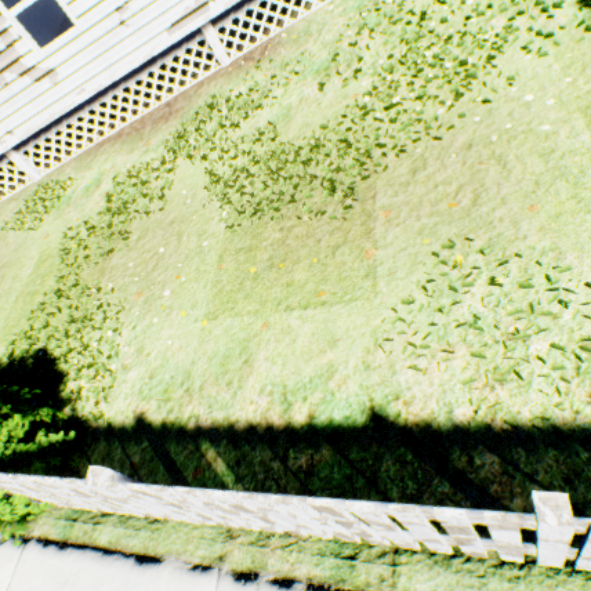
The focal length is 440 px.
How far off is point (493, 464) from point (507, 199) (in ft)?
8.07

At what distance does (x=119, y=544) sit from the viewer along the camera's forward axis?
3762 mm

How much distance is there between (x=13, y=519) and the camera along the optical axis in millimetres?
3950

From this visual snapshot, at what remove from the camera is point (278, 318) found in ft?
15.2

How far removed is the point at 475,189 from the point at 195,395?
11.5ft

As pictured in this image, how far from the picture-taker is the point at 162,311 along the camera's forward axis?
5.39 m

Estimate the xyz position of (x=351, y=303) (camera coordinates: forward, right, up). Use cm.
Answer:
(440, 52, -6)

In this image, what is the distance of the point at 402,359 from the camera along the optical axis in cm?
389

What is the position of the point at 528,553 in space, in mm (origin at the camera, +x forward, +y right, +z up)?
(2722, 1299, -1456)

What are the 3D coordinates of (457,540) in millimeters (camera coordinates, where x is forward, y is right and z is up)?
(2509, 845, -1300)

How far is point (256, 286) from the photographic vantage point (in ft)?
16.4

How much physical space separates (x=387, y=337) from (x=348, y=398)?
0.62m

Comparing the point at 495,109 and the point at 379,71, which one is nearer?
the point at 495,109

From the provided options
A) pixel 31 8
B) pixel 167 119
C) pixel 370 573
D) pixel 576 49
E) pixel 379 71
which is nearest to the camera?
pixel 370 573

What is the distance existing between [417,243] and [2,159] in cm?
930

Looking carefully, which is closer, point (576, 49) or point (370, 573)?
point (370, 573)

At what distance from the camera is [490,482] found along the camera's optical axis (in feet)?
10.4

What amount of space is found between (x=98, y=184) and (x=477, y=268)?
7023 millimetres

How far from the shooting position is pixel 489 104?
17.1 ft

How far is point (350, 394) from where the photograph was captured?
3884mm

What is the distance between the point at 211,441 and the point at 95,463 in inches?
55.1

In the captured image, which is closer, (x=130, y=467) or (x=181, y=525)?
(x=181, y=525)

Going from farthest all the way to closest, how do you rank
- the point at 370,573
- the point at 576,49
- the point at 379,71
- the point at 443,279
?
the point at 379,71 > the point at 576,49 > the point at 443,279 > the point at 370,573
